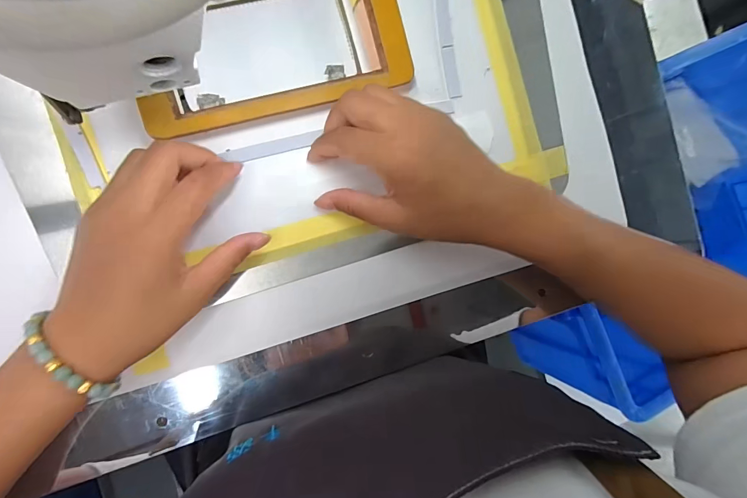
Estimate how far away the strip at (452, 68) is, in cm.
31.6
